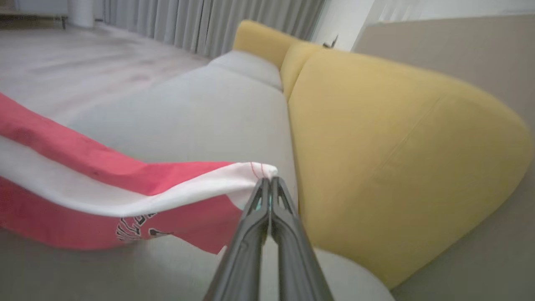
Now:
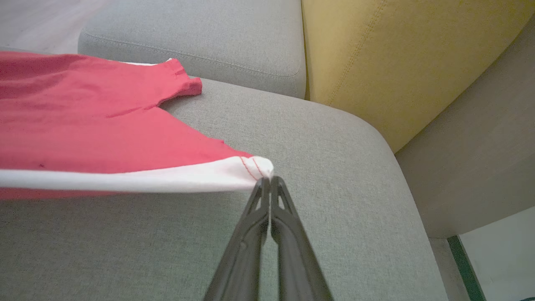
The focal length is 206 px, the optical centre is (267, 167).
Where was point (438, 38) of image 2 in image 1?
[442, 196]
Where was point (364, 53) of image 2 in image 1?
[367, 200]
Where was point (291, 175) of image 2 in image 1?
out of view
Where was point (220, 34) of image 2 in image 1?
[214, 158]
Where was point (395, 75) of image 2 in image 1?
[399, 223]
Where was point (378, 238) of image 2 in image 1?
out of view
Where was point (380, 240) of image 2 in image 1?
out of view
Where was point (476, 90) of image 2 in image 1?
[477, 239]
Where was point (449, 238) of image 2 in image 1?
out of view
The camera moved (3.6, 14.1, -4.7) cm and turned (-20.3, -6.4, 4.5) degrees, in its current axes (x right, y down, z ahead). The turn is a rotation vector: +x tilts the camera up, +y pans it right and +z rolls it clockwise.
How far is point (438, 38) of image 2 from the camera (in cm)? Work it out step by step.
Match in image 1: (442, 196)
Lens distortion: too large to triangulate
Depth by eye ~ 36.1 cm
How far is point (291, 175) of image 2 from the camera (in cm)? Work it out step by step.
Match in image 1: out of view, so can't triangulate
Depth by eye ~ 26.2 cm
